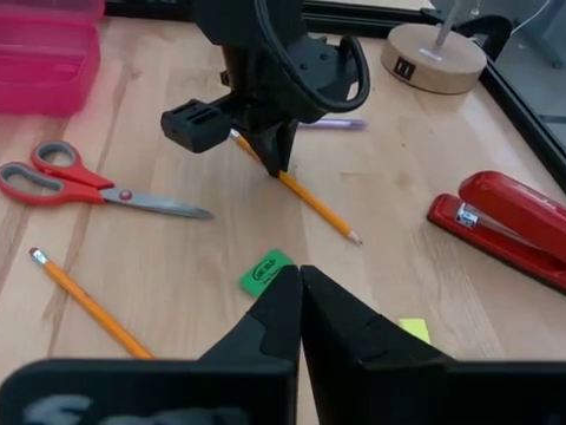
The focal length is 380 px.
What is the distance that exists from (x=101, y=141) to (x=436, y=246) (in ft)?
1.115

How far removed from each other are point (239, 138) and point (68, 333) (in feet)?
0.799

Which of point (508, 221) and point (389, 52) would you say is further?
point (389, 52)

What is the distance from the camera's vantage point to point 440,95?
53.0cm

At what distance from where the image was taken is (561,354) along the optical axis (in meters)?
0.307

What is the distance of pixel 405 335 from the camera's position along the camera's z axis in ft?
0.221

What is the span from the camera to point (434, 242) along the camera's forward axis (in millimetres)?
360

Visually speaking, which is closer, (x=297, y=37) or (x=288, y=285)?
(x=288, y=285)

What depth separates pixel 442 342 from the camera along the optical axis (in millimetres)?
296

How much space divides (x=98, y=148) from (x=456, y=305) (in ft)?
1.171

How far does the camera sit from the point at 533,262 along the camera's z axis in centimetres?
34.2

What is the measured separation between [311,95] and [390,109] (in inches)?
10.39

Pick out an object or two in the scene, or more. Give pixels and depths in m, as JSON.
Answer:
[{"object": "orange pencil", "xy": [317, 207], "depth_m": 0.358}]

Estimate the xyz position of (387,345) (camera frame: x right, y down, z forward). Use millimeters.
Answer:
(17, 22, 63)

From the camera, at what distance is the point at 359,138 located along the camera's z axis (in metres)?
0.440

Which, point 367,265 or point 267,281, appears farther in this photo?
point 367,265

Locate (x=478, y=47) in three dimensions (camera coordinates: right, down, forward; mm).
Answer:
(278, -236, 562)

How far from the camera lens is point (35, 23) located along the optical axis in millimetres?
438
